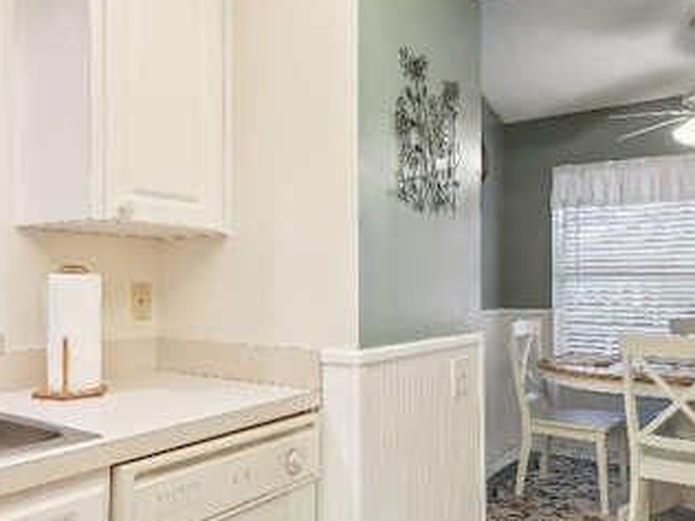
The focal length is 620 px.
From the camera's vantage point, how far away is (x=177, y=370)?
6.32ft

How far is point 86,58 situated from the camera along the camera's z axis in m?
1.47

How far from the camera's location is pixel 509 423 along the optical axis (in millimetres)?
4682

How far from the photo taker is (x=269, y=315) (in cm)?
175

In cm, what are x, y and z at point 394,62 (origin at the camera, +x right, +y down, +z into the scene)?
(12, -55, 182)

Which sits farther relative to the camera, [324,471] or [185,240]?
[185,240]

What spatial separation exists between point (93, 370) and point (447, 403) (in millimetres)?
1092

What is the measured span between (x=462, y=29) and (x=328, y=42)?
0.78m

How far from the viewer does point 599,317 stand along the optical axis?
4715 millimetres

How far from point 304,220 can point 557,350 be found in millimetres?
3632

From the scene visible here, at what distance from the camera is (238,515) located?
4.37ft

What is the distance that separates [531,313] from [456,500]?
3057 millimetres

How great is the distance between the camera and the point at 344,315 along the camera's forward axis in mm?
1617

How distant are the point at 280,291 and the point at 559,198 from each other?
142 inches

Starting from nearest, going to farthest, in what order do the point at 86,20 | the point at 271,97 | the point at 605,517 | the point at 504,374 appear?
the point at 86,20
the point at 271,97
the point at 605,517
the point at 504,374

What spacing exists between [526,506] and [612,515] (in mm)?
418

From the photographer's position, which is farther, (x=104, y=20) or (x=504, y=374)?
(x=504, y=374)

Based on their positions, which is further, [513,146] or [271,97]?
[513,146]

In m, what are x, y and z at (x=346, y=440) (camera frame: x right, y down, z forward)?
(-0.01, 0.47, 1.59)

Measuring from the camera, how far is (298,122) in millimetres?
1727

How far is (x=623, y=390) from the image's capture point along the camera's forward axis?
9.93 feet

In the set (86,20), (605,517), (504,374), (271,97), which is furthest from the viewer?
(504,374)

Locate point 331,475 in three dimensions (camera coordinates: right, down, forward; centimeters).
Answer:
(-5, 57, 161)
